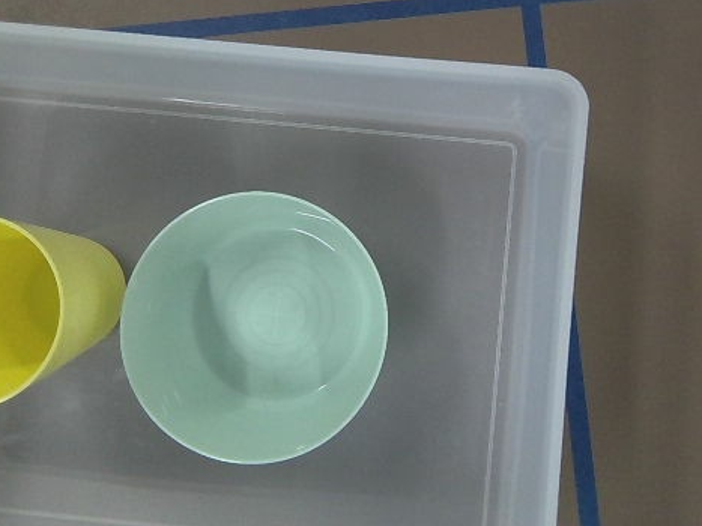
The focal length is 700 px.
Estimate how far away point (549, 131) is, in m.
0.320
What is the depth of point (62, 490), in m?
0.352
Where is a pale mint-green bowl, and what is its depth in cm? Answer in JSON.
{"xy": [256, 316], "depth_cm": 35.9}
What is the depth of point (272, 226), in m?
0.357
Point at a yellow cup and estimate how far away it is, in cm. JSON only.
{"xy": [39, 290], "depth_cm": 35.3}
